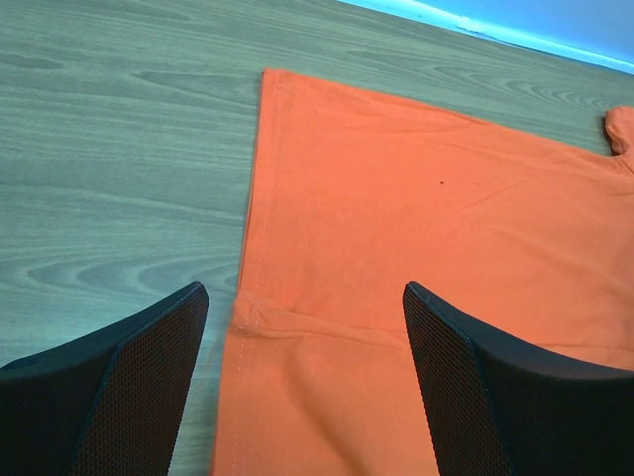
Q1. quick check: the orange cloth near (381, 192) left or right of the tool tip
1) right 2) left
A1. 1)

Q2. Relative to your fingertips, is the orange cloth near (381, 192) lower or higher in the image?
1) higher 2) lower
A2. 1)

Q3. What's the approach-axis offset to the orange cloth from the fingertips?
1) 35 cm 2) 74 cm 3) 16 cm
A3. 3)

